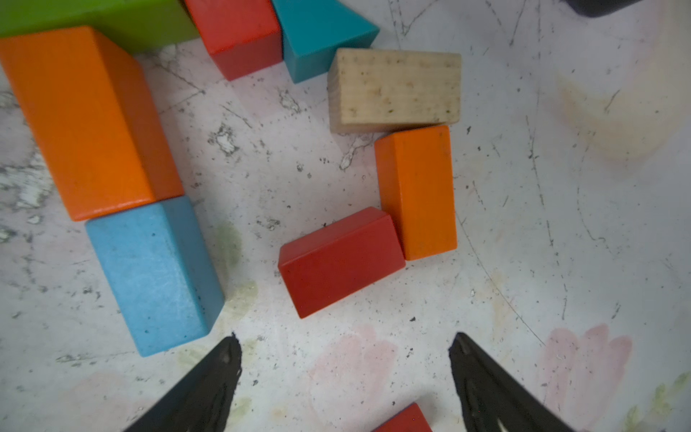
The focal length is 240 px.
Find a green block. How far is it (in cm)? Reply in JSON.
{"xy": [142, 24], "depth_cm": 9.5}
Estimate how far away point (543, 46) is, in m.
0.156
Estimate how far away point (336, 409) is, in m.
0.159
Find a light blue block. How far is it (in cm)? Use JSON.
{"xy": [147, 242], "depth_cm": 9.7}
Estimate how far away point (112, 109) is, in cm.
8.8
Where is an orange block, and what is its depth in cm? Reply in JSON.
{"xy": [77, 83], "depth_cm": 8.5}
